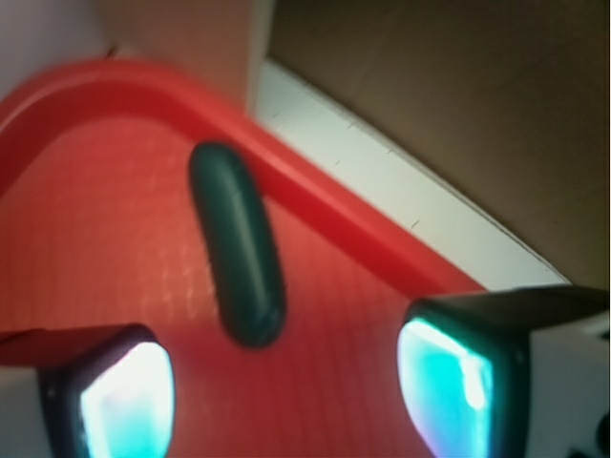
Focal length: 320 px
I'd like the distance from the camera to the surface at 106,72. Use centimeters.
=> approx. 11.9 centimetres
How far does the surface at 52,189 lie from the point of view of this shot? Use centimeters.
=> approx. 12.0 centimetres
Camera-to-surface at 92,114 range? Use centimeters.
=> approx. 12.7 centimetres
